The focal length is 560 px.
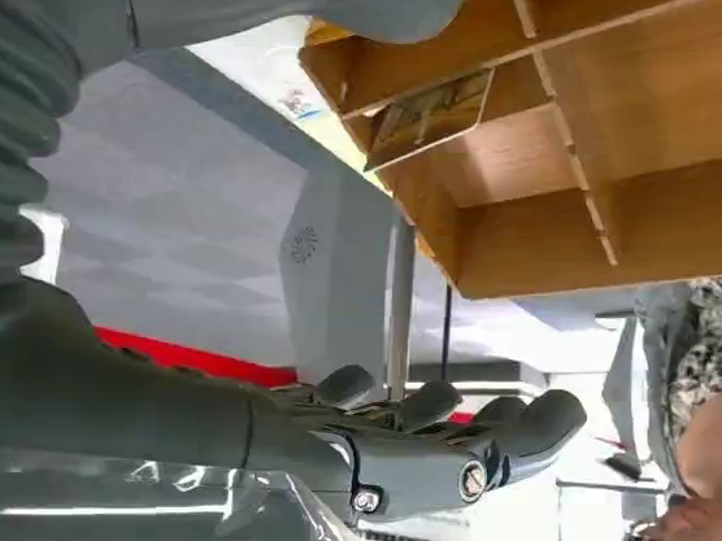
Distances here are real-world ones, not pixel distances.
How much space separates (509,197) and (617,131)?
0.252ft

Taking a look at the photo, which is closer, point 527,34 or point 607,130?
point 527,34

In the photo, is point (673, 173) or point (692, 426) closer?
point (673, 173)

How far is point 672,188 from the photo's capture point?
28.3 centimetres

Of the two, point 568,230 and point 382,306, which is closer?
point 568,230

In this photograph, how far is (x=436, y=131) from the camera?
0.216 m

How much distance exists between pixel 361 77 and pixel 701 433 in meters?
0.843

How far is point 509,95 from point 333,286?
1089 millimetres

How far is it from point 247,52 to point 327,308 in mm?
1006

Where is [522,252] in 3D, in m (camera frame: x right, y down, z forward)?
(0.096, -0.011, 0.325)

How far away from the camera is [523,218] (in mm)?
331

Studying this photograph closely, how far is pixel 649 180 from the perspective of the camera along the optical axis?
292 millimetres

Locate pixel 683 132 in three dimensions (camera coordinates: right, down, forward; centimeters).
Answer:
(16.3, -7.0, 26.9)

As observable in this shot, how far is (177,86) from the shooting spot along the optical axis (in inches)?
67.77

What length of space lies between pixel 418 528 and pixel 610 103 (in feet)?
19.226

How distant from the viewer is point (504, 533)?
211.19 inches

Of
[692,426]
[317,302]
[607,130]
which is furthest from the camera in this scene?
[317,302]

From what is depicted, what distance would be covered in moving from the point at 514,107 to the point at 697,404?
0.823m

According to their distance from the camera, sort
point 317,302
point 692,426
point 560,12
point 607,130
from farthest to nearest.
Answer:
point 317,302
point 692,426
point 607,130
point 560,12

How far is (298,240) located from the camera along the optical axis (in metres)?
1.437

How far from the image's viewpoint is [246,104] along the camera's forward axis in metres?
1.767

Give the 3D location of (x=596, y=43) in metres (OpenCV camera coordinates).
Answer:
(0.108, -0.104, 0.249)

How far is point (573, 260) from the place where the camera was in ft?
0.994
